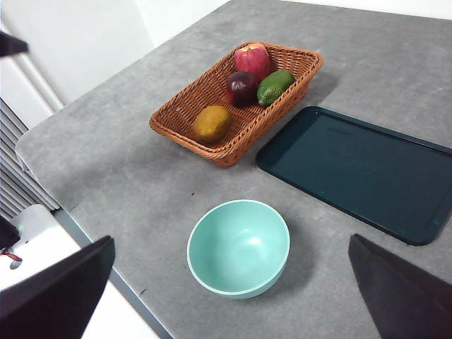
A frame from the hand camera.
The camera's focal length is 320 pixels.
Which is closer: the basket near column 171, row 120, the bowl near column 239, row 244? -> the bowl
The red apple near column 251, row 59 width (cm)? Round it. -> ~7 centimeters
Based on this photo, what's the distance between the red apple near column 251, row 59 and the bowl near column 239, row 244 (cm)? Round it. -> ~35 centimeters
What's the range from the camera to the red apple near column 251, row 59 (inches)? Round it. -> ~23 inches
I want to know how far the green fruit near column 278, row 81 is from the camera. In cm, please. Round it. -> ~54 centimeters
